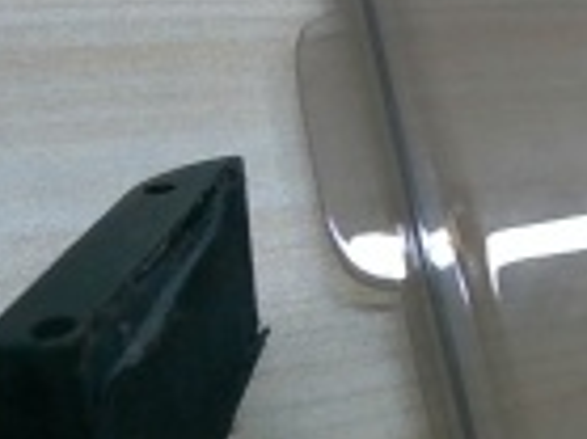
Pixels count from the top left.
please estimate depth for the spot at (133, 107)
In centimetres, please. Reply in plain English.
It's roughly 15.6 centimeters from the lens.

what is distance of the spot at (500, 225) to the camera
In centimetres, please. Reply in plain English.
The spot at (500, 225) sits about 14.7 centimeters away.

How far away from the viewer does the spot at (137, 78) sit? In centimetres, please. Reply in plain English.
About 15.7 centimeters from the camera.

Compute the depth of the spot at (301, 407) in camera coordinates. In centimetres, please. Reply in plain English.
14.1 centimeters or so.

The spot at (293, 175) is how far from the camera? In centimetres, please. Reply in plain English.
That's 15.3 centimeters.

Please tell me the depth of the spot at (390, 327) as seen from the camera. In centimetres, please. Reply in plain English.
Around 14.4 centimeters.

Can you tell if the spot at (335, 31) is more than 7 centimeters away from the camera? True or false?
true

